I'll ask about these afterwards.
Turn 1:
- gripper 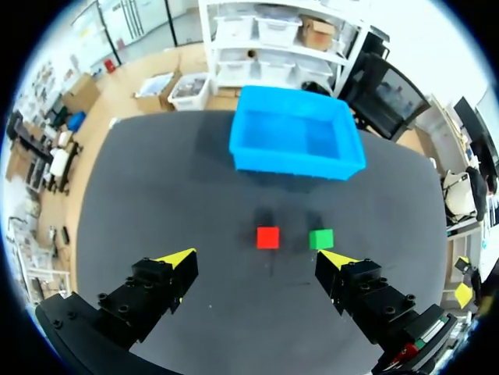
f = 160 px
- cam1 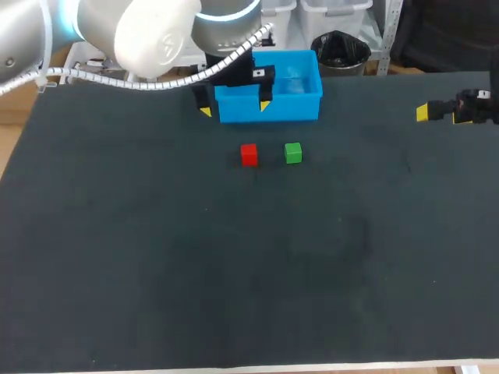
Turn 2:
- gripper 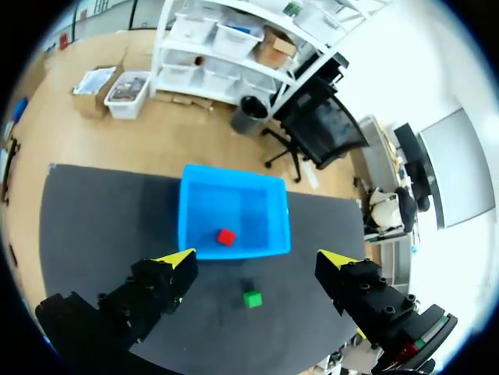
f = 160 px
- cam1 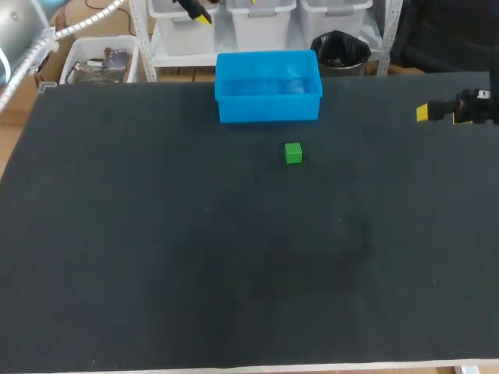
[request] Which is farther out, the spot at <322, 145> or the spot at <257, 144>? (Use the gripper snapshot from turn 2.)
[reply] The spot at <257, 144> is deeper.
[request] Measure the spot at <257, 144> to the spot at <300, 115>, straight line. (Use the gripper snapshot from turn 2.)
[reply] About 530 mm.
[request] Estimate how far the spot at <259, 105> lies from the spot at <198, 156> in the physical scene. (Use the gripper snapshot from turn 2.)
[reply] My estimate is 654 mm.
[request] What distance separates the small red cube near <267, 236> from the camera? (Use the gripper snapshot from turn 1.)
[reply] I'd estimate 232 mm.
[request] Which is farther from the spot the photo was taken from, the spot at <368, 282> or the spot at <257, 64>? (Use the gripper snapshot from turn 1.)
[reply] The spot at <257, 64> is deeper.
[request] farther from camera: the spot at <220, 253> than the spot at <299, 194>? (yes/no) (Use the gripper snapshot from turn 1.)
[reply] No
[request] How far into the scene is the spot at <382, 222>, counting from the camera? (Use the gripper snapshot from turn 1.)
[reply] That's 277 mm.
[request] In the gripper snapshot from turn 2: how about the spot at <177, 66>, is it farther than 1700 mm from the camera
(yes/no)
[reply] No
